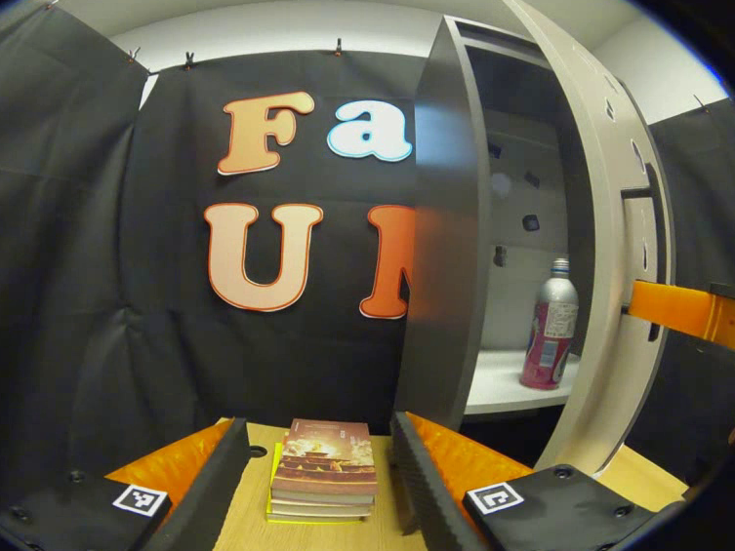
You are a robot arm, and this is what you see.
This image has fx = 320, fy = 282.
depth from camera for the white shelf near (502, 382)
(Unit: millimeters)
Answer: Estimated at 410 mm.
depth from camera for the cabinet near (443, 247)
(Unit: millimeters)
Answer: Estimated at 453 mm.
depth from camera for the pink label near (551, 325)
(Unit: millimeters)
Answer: Estimated at 378 mm.
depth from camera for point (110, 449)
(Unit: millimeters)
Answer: Estimated at 547 mm.
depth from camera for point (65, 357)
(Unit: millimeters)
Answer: Estimated at 489 mm.
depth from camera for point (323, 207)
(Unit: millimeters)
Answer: Estimated at 793 mm.
